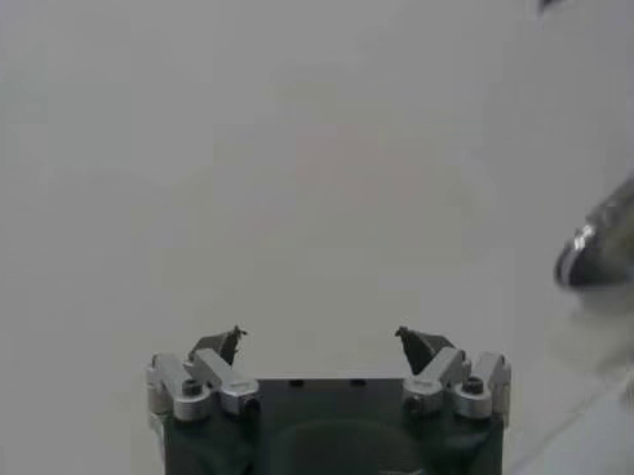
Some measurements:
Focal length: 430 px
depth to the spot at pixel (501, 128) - 60 centimeters
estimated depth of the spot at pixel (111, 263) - 56 centimeters
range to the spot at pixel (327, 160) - 60 centimeters
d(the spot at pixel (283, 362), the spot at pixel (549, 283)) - 38 centimeters
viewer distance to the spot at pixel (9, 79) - 55 centimeters
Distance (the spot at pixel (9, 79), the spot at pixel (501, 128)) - 68 centimeters
